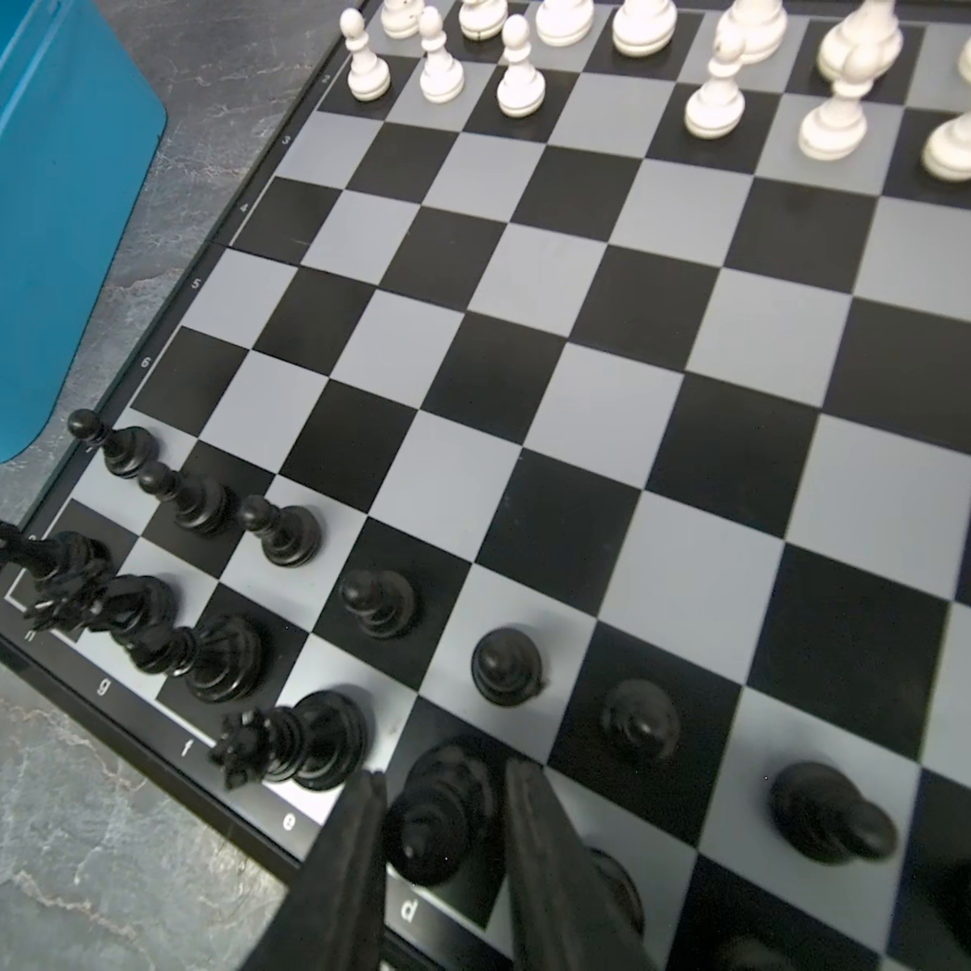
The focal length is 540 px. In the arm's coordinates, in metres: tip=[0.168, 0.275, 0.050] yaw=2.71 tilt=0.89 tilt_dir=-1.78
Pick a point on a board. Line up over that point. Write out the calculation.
Board: at (770, 422)
Where the gripper would land: (437, 793)
Offset right in the image ≈ 0.077 m
Offset up in the image ≈ 0.073 m
Image right, in the arm's axes = (cos(yaw), sin(yaw)) = (cos(2.71), sin(2.71)) = (-0.908, 0.418)
Image up, in the arm's axes = (-sin(yaw), cos(yaw)) = (-0.418, -0.908)
Move = offset right × image right + offset up × image up = 0.077 × (-0.908, 0.418) + 0.073 × (-0.418, -0.908) = (-0.100, -0.034) m
Target = tip + move = (0.168, 0.275) + (-0.100, -0.034) = (0.068, 0.241) m
Distance to move = √((-0.100)² + (-0.034)²) = 0.106 m
Lined up before the move (within 0.02 m)? 0.106 ≥ 0.02, so no
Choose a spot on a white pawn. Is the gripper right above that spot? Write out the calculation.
White pawn: at (835, 126)
Where the gripper would land: (437, 793)
Offset right in the image ≈ 0.108 m
Offset up in the image ≈ 0.151 m
Image right, in the arm's axes = (cos(yaw), sin(yaw)) = (cos(2.71), sin(2.71)) = (-0.908, 0.418)
Image up, in the arm's axes = (-sin(yaw), cos(yaw)) = (-0.418, -0.908)
Move = offset right × image right + offset up × image up = 0.108 × (-0.908, 0.418) + 0.151 × (-0.418, -0.908) = (-0.161, -0.092) m
Target = tip + move = (0.168, 0.275) + (-0.161, -0.092) = (0.007, 0.183) m
Distance to move = √((-0.161)² + (-0.092)²) = 0.185 m
Lined up (within 0.02 m)? 0.185 ≥ 0.02, so no
